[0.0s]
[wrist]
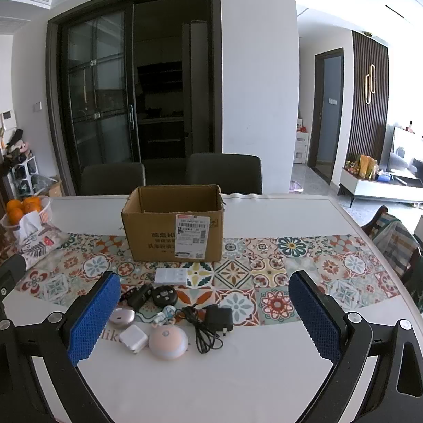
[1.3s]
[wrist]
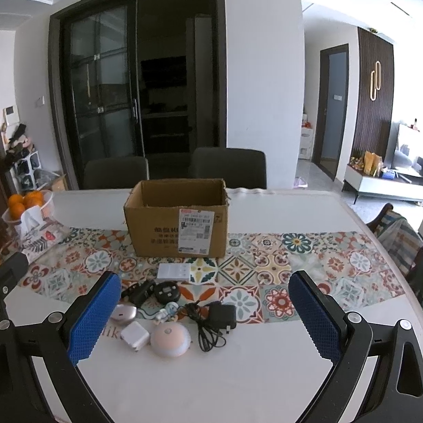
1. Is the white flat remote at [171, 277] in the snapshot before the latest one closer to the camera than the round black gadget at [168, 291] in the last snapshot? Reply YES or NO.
NO
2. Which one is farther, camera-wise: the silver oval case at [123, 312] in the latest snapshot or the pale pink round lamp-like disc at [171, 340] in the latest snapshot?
the silver oval case
